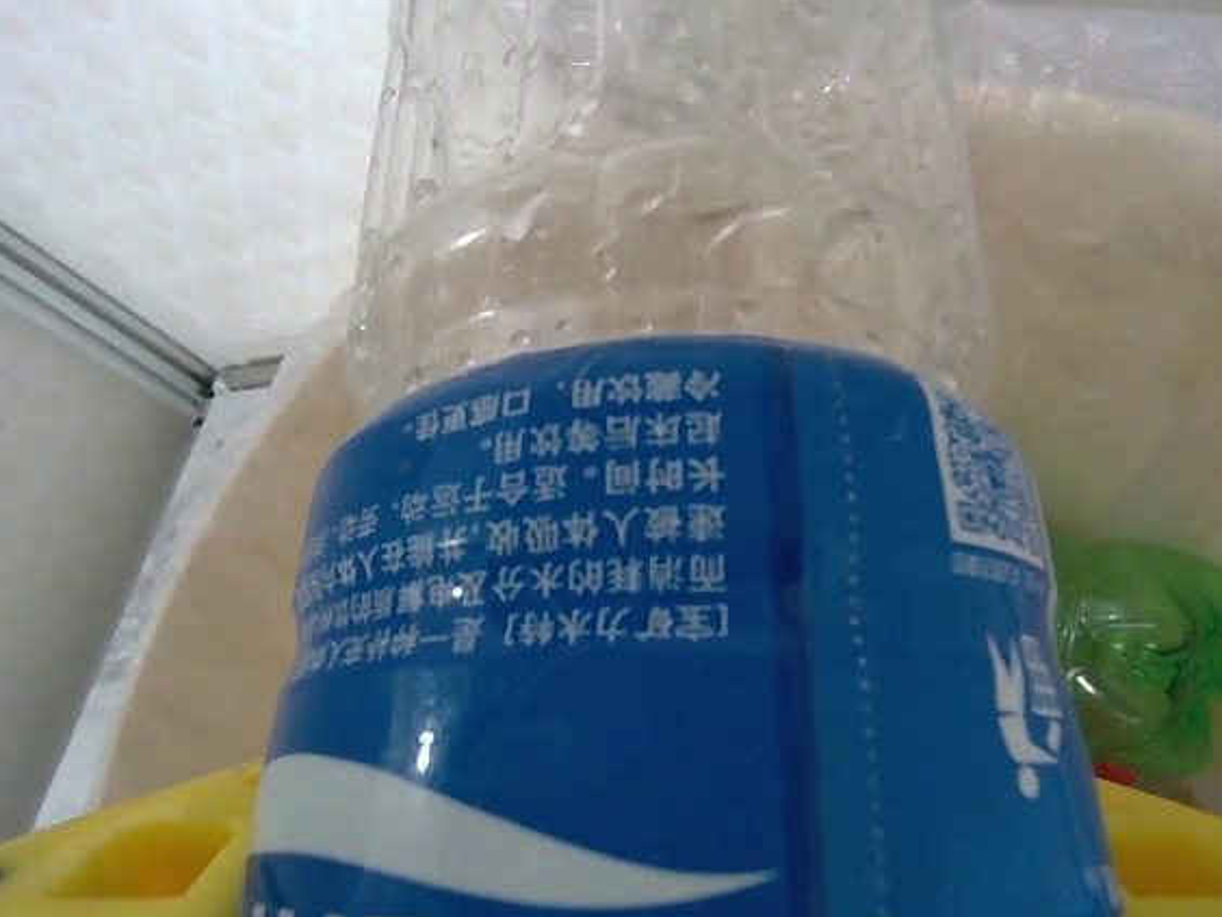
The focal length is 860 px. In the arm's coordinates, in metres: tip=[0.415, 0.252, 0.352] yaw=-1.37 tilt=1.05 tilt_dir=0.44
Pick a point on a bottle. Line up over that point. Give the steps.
Bottle: pixel (674, 679)
Going straight down, the gripper lands at: (663, 787)
Error right in the image ≈ 0.018 m
Error up in the image ≈ -0.003 m
Image right, in the arm's axes = (cos(yaw), sin(yaw)) = (cos(-1.37), sin(-1.37)) = (0.199, -0.980)
Image up, in the arm's axes = (-sin(yaw), cos(yaw)) = (0.980, 0.199)
Move = error right × image right + error up × image up = 0.018 × (0.199, -0.980) + (-0.003) × (0.980, 0.199) = (0.001, -0.018) m
Goal = tip + move = (0.415, 0.252) + (0.001, -0.018) = (0.416, 0.234) m
Length of the move = √(0.001² + (-0.018)²) = 0.018 m
Already lined up (within 0.02 m)? 0.018 < 0.02, so yes
